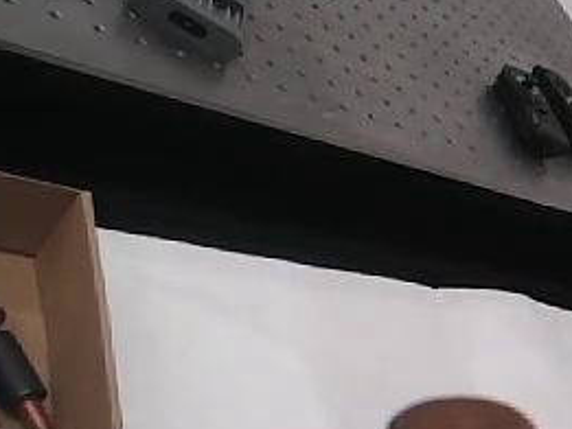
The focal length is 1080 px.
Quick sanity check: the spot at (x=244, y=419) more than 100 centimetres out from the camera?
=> Nope.
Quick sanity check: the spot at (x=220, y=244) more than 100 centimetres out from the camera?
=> Nope.
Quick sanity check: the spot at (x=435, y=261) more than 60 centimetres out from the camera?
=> Yep.
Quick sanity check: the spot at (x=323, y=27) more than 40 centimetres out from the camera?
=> Yep.
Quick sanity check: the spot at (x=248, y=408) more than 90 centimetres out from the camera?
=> Nope.
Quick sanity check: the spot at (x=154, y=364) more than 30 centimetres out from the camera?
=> Yep.
